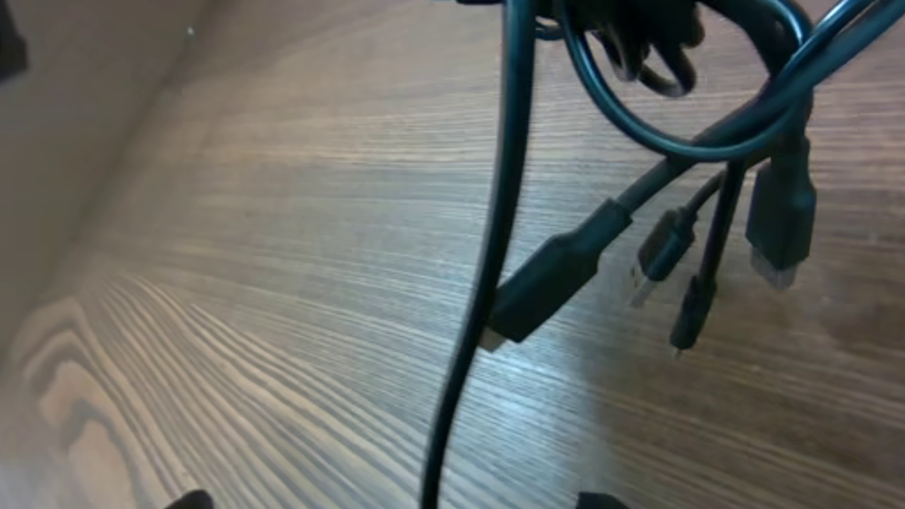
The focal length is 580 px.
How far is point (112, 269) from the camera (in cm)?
55.7
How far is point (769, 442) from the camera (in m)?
0.155
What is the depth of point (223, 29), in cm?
65.7
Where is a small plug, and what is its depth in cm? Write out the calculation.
Location: (700, 287)
Endpoints: (679, 353), (705, 279)
Span in pixels = sqrt((705 - 679)**2 + (353 - 279)**2) = 78 px
Real span ~ 2.4 cm
Depth = focal length * real span / span in pixels = 580 * 2.4 / 78 = 17.8 cm
